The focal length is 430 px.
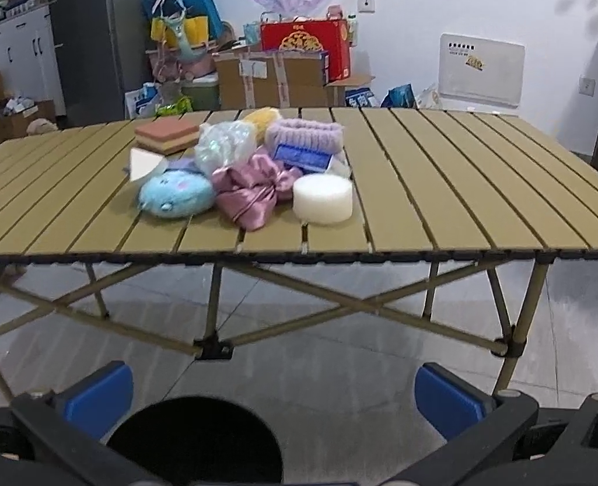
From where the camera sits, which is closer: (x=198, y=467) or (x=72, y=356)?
(x=198, y=467)

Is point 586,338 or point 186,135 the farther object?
point 586,338

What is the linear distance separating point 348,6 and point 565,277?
5.530 feet

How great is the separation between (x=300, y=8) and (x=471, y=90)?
0.97 m

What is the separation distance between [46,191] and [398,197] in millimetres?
474

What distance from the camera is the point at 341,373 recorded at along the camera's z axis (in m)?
0.88

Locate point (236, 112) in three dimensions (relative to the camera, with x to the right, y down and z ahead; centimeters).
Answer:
(-12.2, -26.0, 83.0)

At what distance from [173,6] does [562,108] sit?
2.08m

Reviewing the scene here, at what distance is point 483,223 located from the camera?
1.376ft

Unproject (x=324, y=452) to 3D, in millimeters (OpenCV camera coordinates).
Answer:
(49, 376, 718)

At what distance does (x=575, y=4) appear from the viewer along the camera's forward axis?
1557mm

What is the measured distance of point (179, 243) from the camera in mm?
401

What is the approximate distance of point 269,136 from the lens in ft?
1.76

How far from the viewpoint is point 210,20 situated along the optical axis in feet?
7.01

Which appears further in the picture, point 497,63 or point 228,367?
point 497,63

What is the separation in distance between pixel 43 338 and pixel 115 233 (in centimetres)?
77.2

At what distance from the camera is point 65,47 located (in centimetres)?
210.9

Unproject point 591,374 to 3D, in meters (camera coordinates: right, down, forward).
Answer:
(0.693, 0.298, 0.816)

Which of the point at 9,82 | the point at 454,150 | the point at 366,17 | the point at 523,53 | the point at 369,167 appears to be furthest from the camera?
the point at 9,82

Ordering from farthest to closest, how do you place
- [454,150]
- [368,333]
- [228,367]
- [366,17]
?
[366,17], [368,333], [228,367], [454,150]

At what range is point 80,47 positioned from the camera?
2.08 meters

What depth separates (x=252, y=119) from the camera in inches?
22.27

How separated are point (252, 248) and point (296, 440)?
50.6cm
